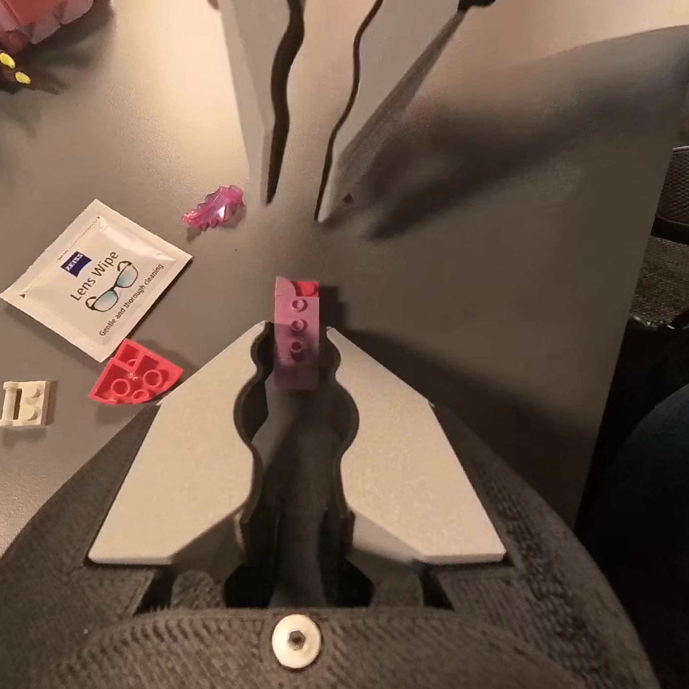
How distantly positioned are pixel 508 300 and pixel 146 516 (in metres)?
0.156

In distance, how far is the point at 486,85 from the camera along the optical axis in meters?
0.214

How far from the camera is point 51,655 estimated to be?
46mm

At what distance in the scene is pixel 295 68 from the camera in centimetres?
20.4

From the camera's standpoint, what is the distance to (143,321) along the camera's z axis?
149 mm

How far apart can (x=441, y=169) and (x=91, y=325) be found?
6.46 inches

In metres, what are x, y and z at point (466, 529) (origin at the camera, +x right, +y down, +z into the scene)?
(0.021, 0.032, 0.069)

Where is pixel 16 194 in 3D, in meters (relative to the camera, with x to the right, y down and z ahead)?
(-0.139, -0.063, 0.160)

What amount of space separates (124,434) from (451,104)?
20.8cm

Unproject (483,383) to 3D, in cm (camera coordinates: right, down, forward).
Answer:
(5.2, 1.6, 15.9)

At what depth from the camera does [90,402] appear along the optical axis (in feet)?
0.442

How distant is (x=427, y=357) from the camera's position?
6.28 inches

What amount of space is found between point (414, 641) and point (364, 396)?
0.183 feet

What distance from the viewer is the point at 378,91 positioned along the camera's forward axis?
4.68 inches

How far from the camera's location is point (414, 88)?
0.406 ft

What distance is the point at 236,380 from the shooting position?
101 millimetres
